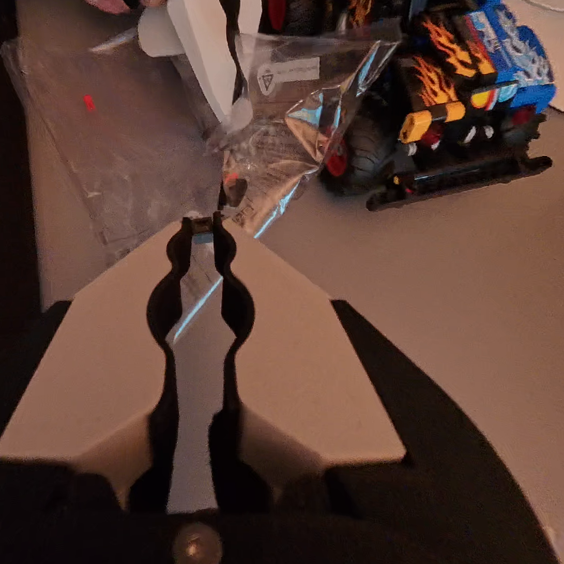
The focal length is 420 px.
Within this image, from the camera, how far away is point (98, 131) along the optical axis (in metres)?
0.250

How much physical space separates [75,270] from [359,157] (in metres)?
0.170

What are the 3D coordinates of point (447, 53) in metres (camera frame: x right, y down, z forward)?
(0.072, -0.105, 0.202)

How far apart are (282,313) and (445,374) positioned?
189 mm

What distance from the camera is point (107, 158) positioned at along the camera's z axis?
0.246m

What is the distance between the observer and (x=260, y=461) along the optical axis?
0.246 feet

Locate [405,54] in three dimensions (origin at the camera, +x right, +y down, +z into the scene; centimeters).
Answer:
(5.6, -11.1, 21.0)

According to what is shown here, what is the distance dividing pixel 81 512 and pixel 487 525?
2.13 inches

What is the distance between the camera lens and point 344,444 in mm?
70

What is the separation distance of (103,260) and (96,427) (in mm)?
188

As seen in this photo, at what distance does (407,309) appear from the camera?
262 millimetres

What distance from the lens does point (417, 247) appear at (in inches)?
10.78

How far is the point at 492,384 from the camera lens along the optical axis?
0.260m

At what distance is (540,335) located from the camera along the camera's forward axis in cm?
27.4

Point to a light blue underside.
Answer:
[201, 230]
